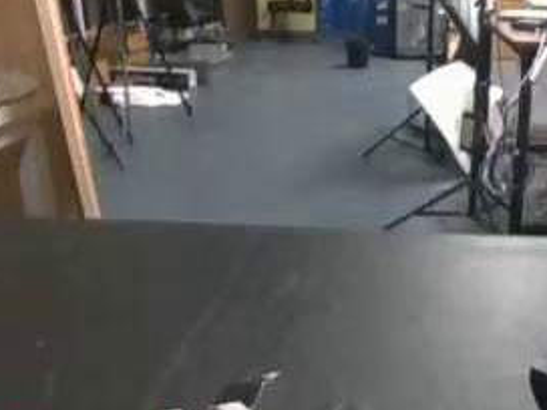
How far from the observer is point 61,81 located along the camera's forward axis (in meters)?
1.098

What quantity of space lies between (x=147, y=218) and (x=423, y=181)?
1.225 m

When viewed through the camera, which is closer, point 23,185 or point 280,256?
point 280,256

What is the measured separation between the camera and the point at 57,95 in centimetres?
110.1

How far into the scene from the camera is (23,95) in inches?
48.54

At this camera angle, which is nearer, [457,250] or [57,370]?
[57,370]

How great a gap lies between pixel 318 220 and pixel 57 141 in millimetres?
1548

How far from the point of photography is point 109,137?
3.918 metres

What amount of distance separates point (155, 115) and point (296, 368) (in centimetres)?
409.2

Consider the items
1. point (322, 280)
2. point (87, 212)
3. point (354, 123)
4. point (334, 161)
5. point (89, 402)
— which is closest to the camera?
point (89, 402)

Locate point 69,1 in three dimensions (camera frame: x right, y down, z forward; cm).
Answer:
(-129.5, -131.9, 460.1)

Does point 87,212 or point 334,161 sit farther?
point 334,161

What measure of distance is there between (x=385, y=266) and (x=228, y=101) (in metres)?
4.227

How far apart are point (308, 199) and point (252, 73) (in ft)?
9.368

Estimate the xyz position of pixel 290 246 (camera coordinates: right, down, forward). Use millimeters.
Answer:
(17, 36, 582)

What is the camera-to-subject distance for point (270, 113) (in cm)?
434.2

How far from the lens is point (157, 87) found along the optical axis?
16.121ft

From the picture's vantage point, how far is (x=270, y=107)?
445.5 centimetres

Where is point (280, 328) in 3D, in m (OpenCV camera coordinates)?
(0.006, 0.086, 0.463)

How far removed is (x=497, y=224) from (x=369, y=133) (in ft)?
4.927

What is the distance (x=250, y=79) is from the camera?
17.389 ft

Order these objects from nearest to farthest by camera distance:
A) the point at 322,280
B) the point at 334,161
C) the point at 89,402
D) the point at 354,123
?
the point at 89,402 → the point at 322,280 → the point at 334,161 → the point at 354,123

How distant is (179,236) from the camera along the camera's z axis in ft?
2.026
